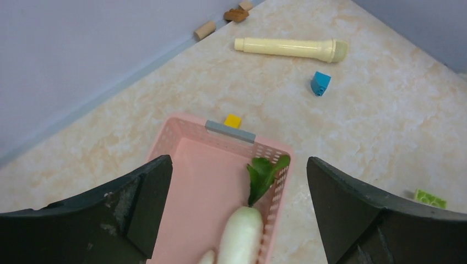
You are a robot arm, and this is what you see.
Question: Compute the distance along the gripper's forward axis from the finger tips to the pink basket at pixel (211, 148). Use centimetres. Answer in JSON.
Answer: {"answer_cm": 18}

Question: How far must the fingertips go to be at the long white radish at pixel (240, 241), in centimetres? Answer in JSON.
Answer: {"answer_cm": 23}

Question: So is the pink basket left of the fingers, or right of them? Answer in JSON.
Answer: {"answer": "left"}

